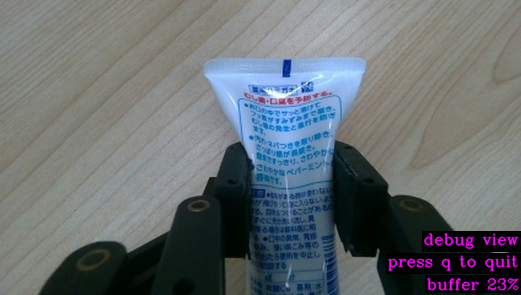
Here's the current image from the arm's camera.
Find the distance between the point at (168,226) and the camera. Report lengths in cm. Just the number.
12.3
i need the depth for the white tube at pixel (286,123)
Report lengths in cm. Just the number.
8.6
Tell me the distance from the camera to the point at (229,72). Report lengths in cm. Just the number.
8.8
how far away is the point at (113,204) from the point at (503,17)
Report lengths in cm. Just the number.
20.3
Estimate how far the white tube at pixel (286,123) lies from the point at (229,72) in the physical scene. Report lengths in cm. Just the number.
2.6
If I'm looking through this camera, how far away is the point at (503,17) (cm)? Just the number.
12.6
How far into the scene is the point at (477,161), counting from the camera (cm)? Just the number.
12.4
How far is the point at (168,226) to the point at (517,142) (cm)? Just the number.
16.8
